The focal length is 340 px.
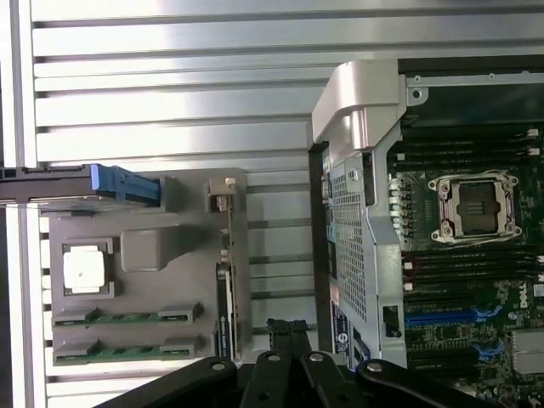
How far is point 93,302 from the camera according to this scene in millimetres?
362

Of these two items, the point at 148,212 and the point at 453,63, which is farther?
the point at 148,212

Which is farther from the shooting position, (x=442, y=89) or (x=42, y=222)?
(x=42, y=222)

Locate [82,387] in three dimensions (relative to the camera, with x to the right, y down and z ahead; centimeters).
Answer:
(-21.1, 20.0, 36.9)

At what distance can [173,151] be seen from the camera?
1.239 feet

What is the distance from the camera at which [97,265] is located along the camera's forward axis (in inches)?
13.79

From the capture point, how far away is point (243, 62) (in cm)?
38.3

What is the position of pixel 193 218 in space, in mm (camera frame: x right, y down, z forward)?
(-86, 12, 368)

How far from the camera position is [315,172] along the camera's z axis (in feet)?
1.186

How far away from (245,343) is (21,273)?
26.3cm

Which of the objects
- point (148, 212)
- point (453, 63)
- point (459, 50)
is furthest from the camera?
point (459, 50)

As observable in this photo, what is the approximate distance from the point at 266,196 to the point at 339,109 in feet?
0.569

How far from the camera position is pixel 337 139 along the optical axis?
0.307m

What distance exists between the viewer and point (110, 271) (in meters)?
0.363

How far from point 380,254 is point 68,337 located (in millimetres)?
346

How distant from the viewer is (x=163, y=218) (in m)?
0.367

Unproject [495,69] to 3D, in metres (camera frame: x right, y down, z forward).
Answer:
(0.148, -0.091, 0.217)

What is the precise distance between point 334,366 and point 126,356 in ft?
1.050

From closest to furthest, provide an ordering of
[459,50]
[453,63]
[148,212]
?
1. [453,63]
2. [148,212]
3. [459,50]

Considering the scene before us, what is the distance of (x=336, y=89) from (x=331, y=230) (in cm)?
15.7

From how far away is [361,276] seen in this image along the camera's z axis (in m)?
0.245

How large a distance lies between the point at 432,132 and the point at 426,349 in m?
0.239

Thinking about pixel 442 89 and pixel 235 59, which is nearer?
pixel 442 89
